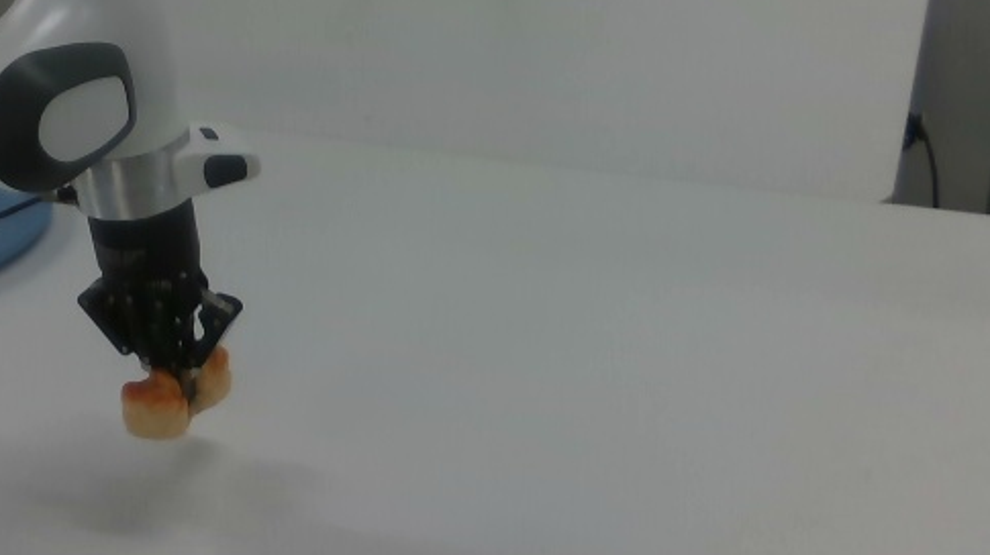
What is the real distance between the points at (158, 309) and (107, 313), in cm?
6.0
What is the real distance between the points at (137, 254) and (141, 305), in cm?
6.7
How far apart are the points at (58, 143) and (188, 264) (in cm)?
17.7
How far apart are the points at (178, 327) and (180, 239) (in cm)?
7.8
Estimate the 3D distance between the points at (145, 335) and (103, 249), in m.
0.090
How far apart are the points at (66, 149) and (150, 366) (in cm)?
26.0
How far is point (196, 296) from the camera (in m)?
0.898
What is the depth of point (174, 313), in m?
0.910
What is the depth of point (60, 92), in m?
0.732
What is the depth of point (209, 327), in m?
0.903
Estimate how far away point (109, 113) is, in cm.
76.8
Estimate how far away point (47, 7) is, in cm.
75.7
